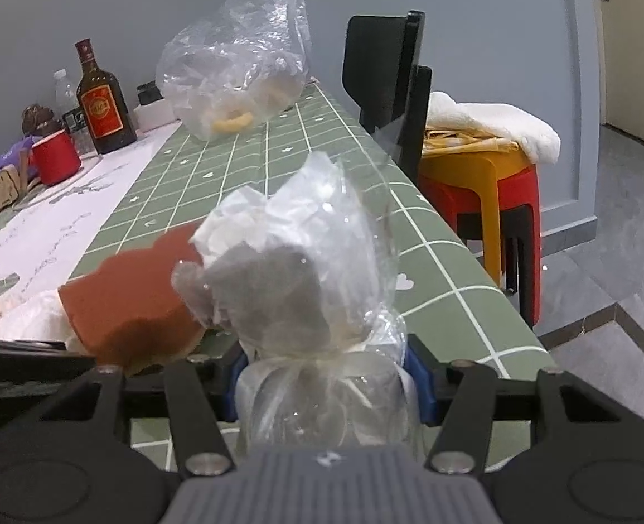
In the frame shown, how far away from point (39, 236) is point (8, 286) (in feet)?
0.401

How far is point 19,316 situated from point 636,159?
8.078 ft

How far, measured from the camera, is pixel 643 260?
1.150 meters

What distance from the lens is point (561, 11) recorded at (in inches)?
35.30

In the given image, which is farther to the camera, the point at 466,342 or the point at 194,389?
the point at 466,342

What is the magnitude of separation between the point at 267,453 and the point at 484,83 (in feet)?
3.787

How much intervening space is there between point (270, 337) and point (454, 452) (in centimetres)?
5.4

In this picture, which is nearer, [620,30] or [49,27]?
[49,27]

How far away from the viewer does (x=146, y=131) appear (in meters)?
0.845

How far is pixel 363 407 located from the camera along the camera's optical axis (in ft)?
0.314

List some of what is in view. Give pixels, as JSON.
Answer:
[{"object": "tied clear plastic bag", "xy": [298, 270]}]

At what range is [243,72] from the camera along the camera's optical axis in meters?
0.545

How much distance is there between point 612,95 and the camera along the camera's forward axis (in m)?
1.982

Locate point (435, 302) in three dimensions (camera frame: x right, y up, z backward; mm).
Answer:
(56, -21, -203)

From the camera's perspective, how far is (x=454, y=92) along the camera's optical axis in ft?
3.283

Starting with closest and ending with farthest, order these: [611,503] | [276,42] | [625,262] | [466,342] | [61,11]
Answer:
[611,503], [466,342], [276,42], [61,11], [625,262]

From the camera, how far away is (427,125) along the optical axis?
0.822 metres

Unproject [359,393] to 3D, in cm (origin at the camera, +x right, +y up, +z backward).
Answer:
(0.9, -3.2, -9.7)
